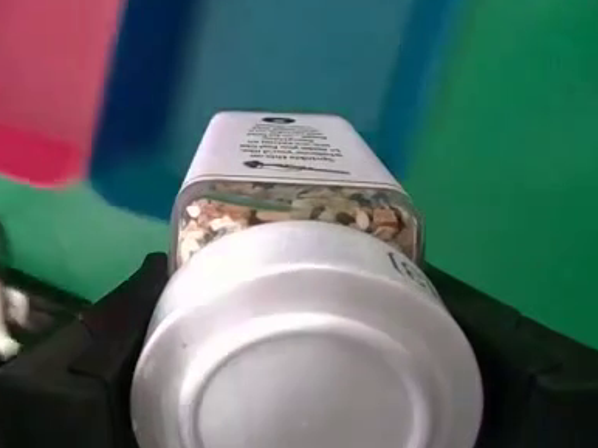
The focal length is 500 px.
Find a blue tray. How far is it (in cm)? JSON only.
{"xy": [292, 0], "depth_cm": 25.2}
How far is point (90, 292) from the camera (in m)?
0.298
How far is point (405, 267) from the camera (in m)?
0.067
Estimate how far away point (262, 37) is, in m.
0.258
